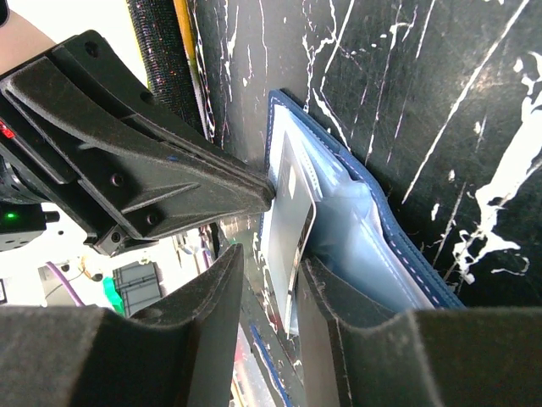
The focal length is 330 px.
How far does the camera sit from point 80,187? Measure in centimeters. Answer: 17.9 cm
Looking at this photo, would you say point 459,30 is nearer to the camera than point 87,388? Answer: no
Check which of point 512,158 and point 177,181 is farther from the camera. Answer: point 177,181
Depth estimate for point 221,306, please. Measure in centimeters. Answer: 8.5 cm
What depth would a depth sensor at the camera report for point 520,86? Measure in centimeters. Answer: 6.3 cm
